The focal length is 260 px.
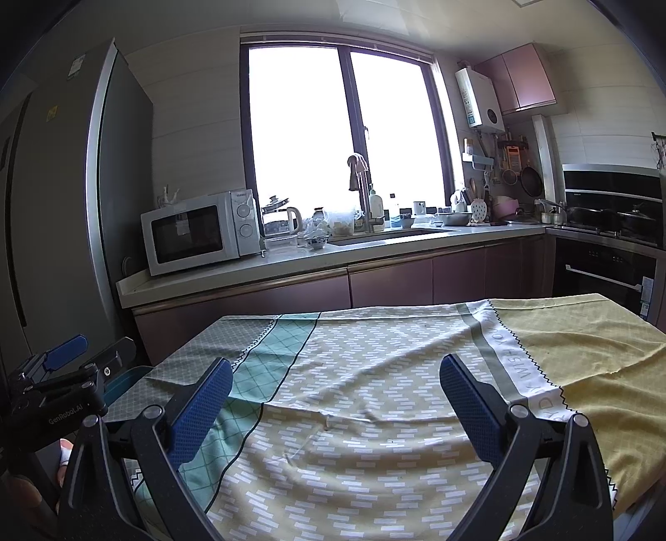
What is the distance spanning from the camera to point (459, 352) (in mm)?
333

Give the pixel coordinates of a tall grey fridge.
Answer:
[54, 207]

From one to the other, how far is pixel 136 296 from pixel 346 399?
72.4 cm

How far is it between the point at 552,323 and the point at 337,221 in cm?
110.7

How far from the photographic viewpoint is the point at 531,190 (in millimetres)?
1524

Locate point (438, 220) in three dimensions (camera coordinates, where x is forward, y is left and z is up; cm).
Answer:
(146.2, -64.5, 42.1)

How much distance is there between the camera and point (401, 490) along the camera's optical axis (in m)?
0.151

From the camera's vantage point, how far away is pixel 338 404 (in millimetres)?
270

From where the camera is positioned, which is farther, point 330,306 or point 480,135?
point 480,135

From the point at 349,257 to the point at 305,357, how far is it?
0.494 metres

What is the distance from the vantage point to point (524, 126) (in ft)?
4.578

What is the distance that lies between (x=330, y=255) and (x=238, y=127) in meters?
0.944

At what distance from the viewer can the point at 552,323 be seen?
0.334 meters

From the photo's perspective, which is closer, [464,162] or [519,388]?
[519,388]

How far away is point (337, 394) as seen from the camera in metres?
0.287

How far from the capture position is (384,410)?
0.826ft

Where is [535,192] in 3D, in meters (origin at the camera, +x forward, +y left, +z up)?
(1.513, -1.647, 0.786)

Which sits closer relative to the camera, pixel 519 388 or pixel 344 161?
pixel 519 388
